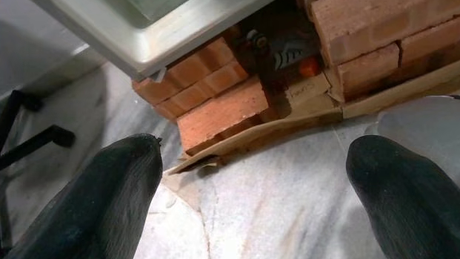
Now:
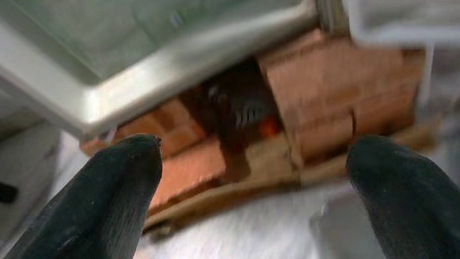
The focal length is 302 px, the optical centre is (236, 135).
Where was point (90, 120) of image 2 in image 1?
[142, 60]
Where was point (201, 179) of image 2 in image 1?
[244, 118]
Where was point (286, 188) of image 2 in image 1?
[326, 125]
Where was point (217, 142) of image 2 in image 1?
[259, 82]
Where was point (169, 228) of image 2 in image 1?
[215, 163]
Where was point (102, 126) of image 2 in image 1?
[154, 66]
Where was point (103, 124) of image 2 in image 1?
[154, 63]
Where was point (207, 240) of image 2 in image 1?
[251, 173]
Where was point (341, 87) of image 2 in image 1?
[390, 16]
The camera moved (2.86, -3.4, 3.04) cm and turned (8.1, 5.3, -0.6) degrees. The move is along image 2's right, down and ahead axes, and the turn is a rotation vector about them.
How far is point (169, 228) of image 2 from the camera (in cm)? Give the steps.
Same point in image 1: (215, 163)
Lens distortion: small
With the camera's turn undone = (215, 163) rotated by (-8.1, -5.3, 0.6) degrees = (185, 207)
Disparity in y = 207 - 228 = -21 px
Pixels from centre = 207 - 135 = 72 px
Depth = (focal length * move down - pixels from centre * move ahead) / disparity = (302 * (-3.4) - 72 * 3.04) / (-21) = (-1026.8 - 218.88) / (-21) = -1245.68 / (-21) = 59.3 cm
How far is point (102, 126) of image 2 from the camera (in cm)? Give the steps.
Same point in image 1: (154, 66)
Lens distortion: small
With the camera's turn undone = (154, 66) rotated by (-8.1, -5.3, 0.6) degrees = (126, 107)
Disparity in x = 126 - 102 = 24 px
Pixels from centre = 126 - 236 = -110 px
Depth = (focal length * move right - pixels from centre * move ahead) / disparity = (302 * 2.86 - (-110) * 3.04) / 24 = (863.72 - (-334.4)) / 24 = 1198.12 / 24 = 49.9 cm
